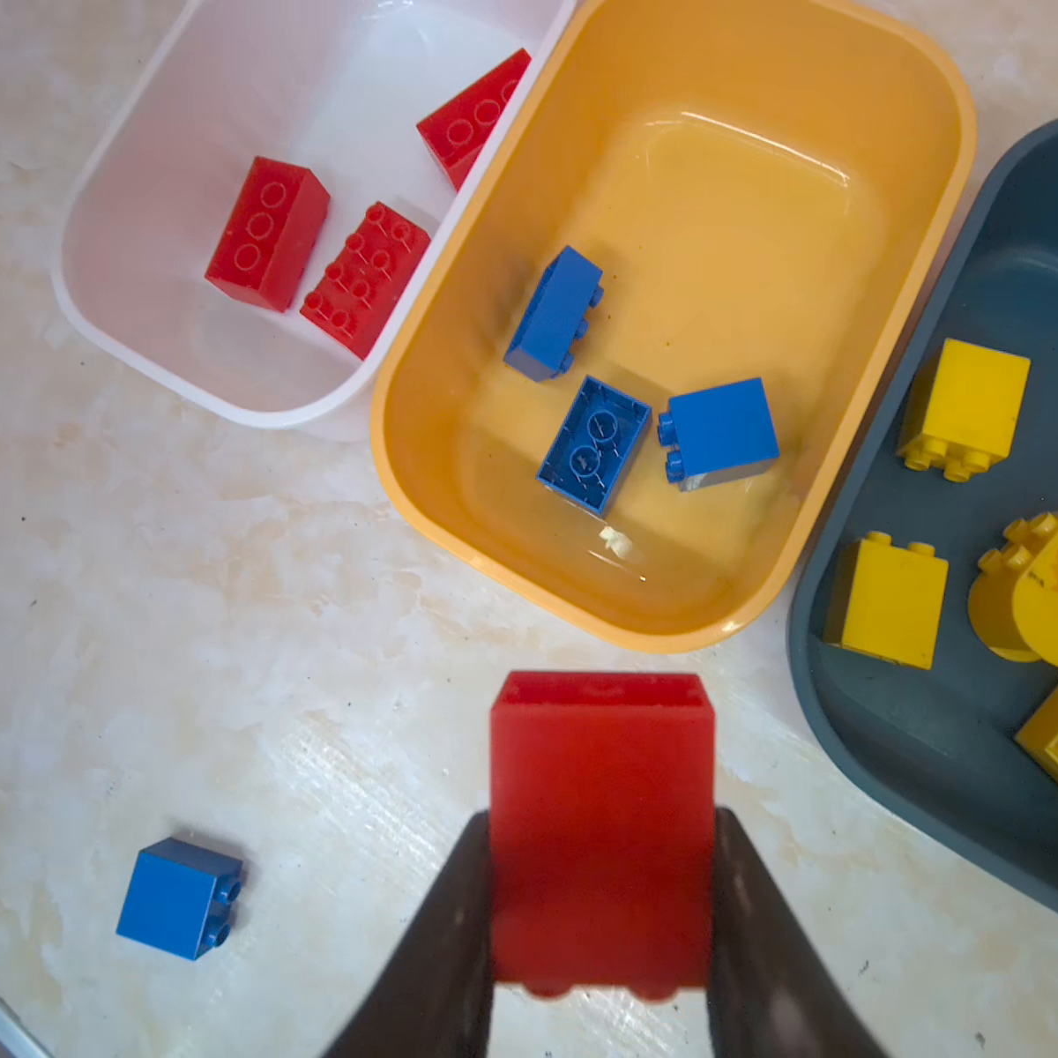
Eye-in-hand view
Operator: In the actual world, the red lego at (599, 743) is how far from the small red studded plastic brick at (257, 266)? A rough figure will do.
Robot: Best guess: 29 centimeters.
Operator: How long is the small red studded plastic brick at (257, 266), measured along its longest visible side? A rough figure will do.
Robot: Roughly 7 centimeters at its longest.
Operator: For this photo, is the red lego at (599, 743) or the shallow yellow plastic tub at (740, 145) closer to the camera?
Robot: The closer one is the red lego.
